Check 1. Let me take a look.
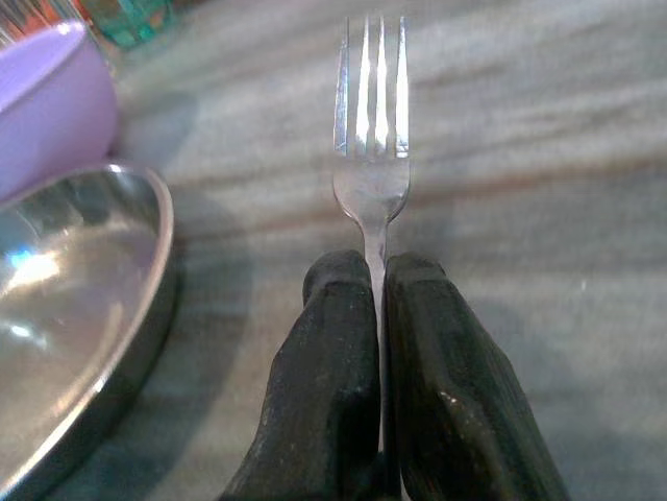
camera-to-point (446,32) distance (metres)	0.20
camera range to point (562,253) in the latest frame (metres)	0.11
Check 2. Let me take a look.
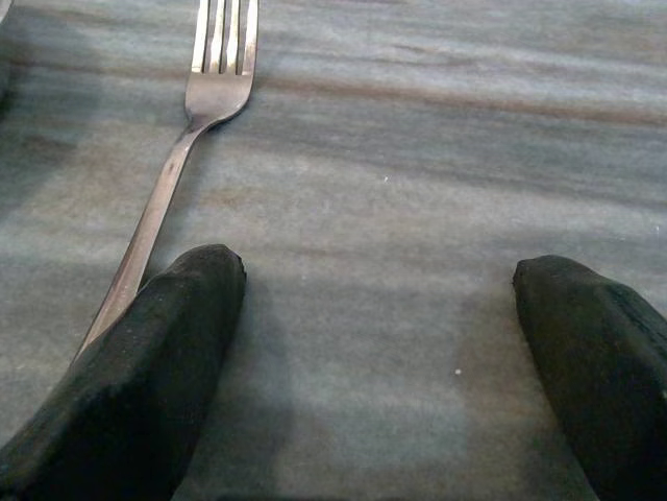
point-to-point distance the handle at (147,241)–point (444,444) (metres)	0.09
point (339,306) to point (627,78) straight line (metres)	0.13
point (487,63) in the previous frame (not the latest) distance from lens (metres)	0.18
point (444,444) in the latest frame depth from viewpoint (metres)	0.08
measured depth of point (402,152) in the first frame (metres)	0.15
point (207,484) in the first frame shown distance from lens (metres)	0.11
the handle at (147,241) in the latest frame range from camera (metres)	0.11
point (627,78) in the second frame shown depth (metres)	0.15
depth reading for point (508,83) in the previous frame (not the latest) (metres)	0.16
